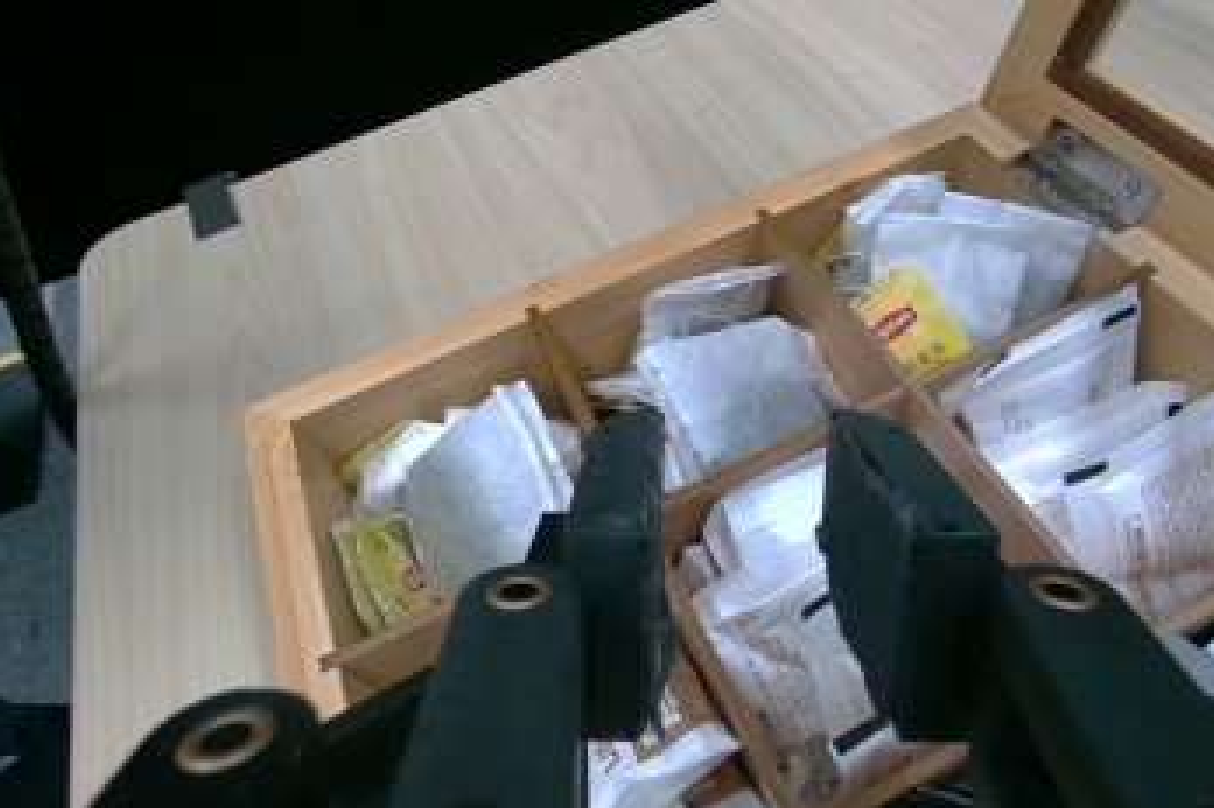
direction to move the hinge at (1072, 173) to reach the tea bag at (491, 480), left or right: left
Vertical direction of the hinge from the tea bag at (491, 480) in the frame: up
